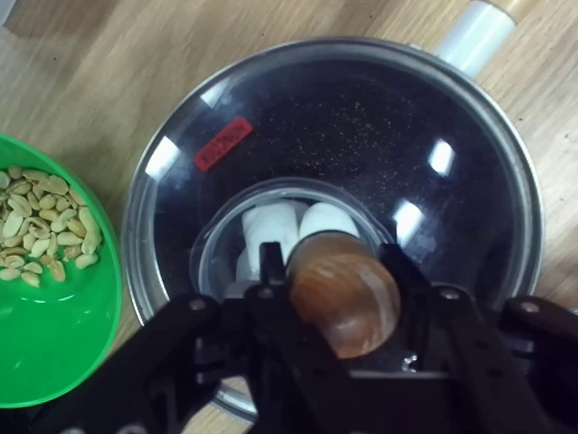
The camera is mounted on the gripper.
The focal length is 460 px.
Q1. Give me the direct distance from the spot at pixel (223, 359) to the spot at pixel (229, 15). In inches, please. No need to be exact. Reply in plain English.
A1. Measured in 3D, the distance from the spot at pixel (223, 359) to the spot at pixel (229, 15) is 8 inches.

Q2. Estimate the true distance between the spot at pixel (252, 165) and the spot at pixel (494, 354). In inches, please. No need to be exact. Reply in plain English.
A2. The straight-line distance between the spot at pixel (252, 165) and the spot at pixel (494, 354) is 5 inches.

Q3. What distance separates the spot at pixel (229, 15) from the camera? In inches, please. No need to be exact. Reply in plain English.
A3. The image puts the spot at pixel (229, 15) at a depth of 10 inches.

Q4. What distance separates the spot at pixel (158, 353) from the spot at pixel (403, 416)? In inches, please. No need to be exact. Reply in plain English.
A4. The straight-line distance between the spot at pixel (158, 353) and the spot at pixel (403, 416) is 2 inches.

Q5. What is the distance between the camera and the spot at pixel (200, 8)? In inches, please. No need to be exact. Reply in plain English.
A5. The estimated depth of the spot at pixel (200, 8) from the camera is 10 inches.

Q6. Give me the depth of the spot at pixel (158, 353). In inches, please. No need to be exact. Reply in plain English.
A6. The image puts the spot at pixel (158, 353) at a depth of 4 inches.

